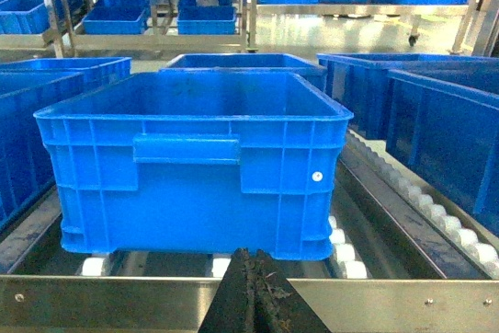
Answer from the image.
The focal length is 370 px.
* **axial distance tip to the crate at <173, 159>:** 23.8 cm
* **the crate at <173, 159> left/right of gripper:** Left
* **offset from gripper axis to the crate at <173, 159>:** Left by 4.8 cm / down by 9.0 cm
